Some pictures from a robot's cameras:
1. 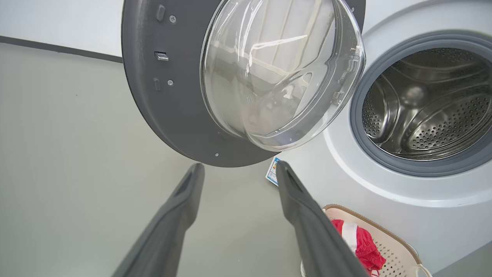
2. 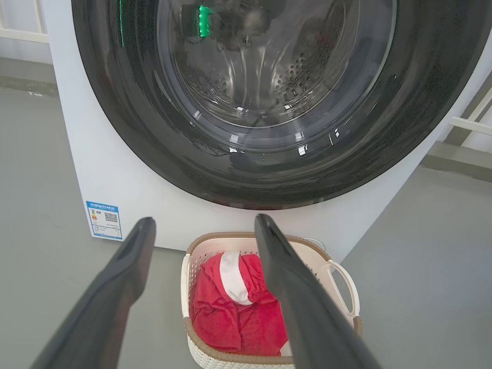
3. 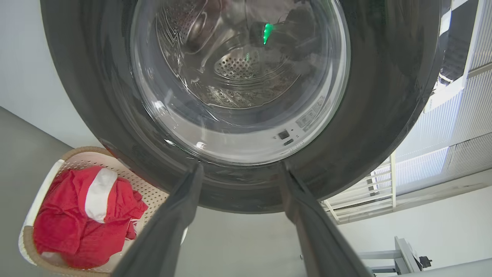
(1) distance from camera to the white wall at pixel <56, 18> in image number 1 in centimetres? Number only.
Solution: 102.5
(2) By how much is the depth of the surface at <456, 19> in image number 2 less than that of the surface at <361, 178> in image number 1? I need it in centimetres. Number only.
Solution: 26.4
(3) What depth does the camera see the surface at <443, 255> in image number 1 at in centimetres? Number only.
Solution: 46.4
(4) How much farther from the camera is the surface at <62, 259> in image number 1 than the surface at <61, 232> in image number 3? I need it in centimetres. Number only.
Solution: 9.1
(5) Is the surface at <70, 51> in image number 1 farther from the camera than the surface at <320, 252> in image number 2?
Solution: Yes.
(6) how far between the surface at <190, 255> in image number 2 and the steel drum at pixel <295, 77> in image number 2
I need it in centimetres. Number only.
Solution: 32.0
